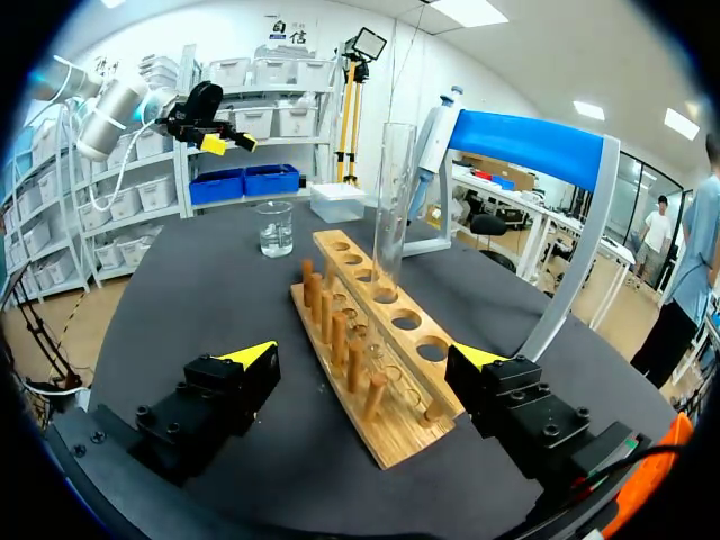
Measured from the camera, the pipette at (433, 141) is 0.287 m away.
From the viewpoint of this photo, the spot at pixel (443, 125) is 0.277 m away.
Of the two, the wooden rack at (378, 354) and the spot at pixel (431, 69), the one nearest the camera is the wooden rack at (378, 354).
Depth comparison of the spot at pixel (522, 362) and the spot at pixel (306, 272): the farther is the spot at pixel (306, 272).
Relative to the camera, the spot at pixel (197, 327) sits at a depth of 0.228 m.
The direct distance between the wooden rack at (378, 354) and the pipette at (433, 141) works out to 0.278 m.
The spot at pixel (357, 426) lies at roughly 0.154 m from the camera.
